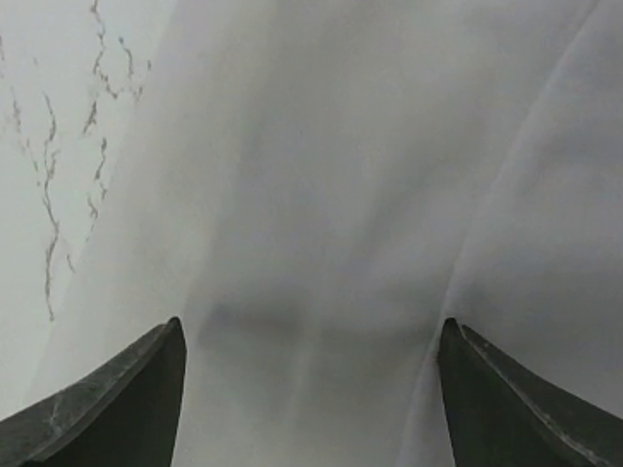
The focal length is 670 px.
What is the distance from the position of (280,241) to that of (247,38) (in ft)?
0.18

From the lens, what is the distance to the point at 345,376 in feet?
0.54

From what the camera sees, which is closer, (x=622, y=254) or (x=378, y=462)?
(x=622, y=254)

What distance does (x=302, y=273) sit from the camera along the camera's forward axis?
170mm

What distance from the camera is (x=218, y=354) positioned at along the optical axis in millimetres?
180

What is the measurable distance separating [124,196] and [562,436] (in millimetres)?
147

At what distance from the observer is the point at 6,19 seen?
22.2cm

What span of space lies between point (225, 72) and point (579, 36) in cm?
9.1

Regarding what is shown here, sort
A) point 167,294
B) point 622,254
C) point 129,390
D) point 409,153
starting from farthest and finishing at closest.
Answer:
point 167,294, point 409,153, point 622,254, point 129,390

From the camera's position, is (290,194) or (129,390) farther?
(290,194)

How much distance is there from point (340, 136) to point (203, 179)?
0.04 metres

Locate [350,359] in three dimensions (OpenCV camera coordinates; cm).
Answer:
(1.0, 3.1, 16.4)

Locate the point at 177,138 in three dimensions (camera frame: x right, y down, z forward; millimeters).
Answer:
(-38, -27, 190)

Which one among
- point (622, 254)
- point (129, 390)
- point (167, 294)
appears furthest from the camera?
point (167, 294)

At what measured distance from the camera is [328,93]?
17.1 cm

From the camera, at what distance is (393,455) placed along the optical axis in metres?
0.16

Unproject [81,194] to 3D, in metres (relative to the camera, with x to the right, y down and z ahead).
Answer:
(-0.070, -0.012, 0.204)

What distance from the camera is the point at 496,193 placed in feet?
0.49

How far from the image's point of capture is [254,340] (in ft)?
0.58

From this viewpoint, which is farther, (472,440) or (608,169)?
(608,169)

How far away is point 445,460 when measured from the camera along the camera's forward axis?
0.507ft

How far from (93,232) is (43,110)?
0.04 metres

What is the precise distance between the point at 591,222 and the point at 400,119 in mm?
50
